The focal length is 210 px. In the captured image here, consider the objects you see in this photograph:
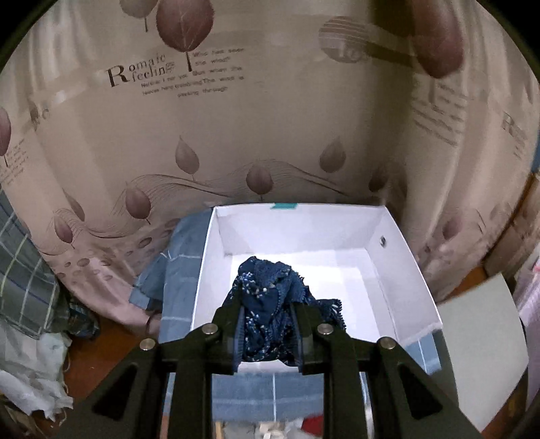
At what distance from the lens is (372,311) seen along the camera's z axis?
308 millimetres

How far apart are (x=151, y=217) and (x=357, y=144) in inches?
18.83

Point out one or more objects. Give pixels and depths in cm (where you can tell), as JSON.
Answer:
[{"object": "grey-white panel", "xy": [482, 354]}, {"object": "leaf-print curtain", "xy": [236, 135], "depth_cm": 34.1}, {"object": "open white box", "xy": [415, 269], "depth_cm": 24.4}, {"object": "blue checked cloth", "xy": [182, 287], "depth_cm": 32.5}]

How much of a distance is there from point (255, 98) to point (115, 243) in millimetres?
429

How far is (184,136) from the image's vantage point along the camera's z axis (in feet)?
1.088

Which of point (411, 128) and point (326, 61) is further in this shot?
point (411, 128)

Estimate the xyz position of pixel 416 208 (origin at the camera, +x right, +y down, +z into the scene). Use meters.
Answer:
(0.258, -0.041, 0.292)

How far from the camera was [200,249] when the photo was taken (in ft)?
1.258

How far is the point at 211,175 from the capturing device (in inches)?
16.35

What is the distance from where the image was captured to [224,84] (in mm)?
259

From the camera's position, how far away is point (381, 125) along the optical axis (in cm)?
31.3

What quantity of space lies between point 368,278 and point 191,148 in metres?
0.414

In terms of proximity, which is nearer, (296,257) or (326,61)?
(326,61)

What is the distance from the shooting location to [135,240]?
431mm

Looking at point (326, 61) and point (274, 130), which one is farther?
point (274, 130)

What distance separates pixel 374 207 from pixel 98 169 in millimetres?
524

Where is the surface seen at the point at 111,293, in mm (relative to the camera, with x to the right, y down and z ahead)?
(-478, 188, 483)

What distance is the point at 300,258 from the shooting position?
37.2 cm
